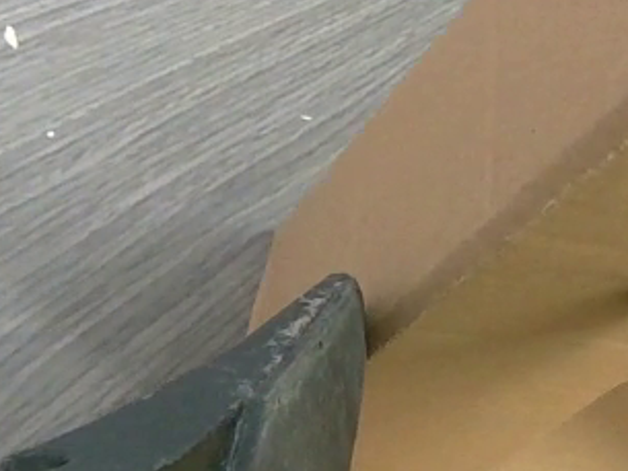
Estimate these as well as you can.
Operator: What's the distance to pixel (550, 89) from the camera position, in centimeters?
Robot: around 11.8cm
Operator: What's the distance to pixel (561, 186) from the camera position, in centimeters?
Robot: around 11.2cm
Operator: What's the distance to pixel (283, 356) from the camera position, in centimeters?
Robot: around 10.9cm
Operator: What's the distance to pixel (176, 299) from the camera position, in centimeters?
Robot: around 20.9cm
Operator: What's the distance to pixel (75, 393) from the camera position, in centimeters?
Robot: around 19.0cm
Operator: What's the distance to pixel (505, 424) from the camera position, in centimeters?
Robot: around 18.0cm
